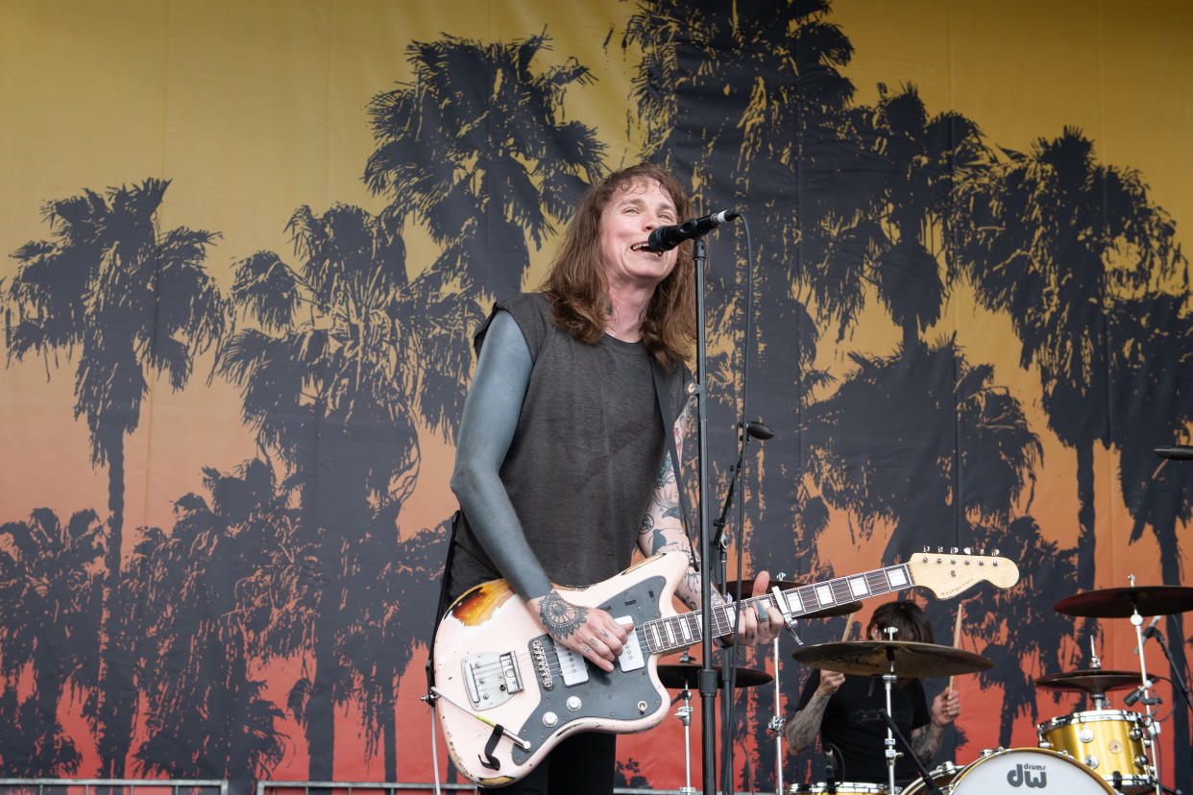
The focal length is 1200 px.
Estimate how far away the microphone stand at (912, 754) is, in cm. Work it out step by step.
Opposite edges: (885, 713), (938, 794)
True size across the view: about 36.6 cm
Apparent size = sqrt((938 - 885)^2 + (794 - 713)^2) = 97 px
Depth = focal length * true size / apparent size = 1200 * 36.6 / 97 = 452.8 cm
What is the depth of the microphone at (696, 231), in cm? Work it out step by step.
Opposite edges: (646, 244), (737, 214)
True size across the view: about 22.1 cm
Apparent size = sqrt((737 - 646)^2 + (244 - 214)^2) = 96 px
Depth = focal length * true size / apparent size = 1200 * 22.1 / 96 = 276.2 cm
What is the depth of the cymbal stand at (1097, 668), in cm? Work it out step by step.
Opposite edges: (1094, 635), (1095, 708)
True size across the view: about 32.8 cm
Apparent size = sqrt((1095 - 1094)^2 + (708 - 635)^2) = 73 px
Depth = focal length * true size / apparent size = 1200 * 32.8 / 73 = 539.2 cm
